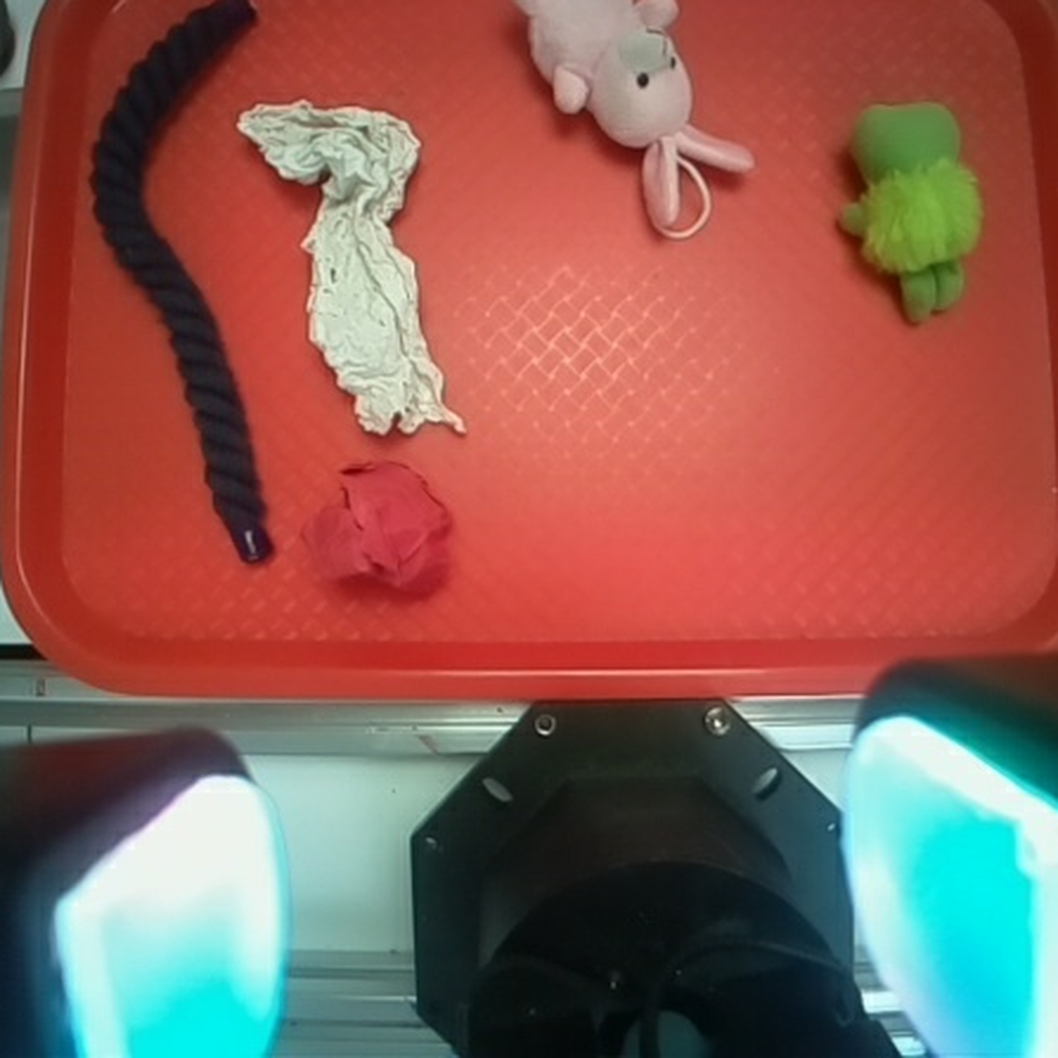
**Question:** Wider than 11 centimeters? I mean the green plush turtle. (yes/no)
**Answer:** No.

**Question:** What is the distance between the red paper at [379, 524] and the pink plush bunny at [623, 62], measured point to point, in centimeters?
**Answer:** The distance is about 17.2 centimeters.

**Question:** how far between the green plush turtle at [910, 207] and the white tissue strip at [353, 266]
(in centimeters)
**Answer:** Approximately 19.1 centimeters.

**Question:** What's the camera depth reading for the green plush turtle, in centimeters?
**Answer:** It's roughly 25.9 centimeters from the lens.

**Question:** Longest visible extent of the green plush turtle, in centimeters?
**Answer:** Around 7.5 centimeters long.

